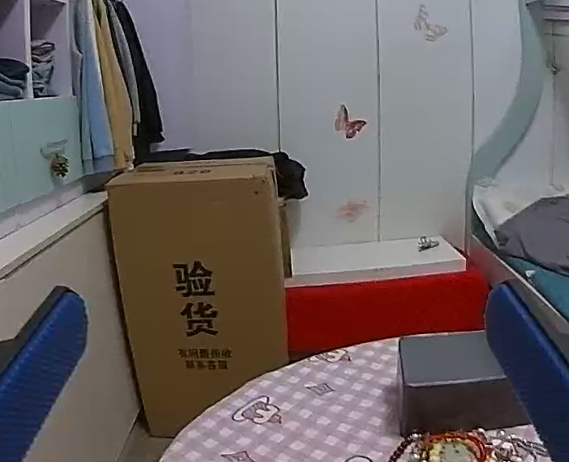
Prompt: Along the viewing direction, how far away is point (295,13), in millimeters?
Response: 1766 millimeters.

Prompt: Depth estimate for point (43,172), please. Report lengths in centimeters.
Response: 111.9 centimeters.

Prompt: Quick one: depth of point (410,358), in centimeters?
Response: 48.4 centimeters.

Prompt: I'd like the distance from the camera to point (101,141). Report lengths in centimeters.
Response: 134.2 centimeters.

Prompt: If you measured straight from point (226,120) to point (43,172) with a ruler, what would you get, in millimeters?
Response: 900 millimeters.

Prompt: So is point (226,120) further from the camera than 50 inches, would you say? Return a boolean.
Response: True

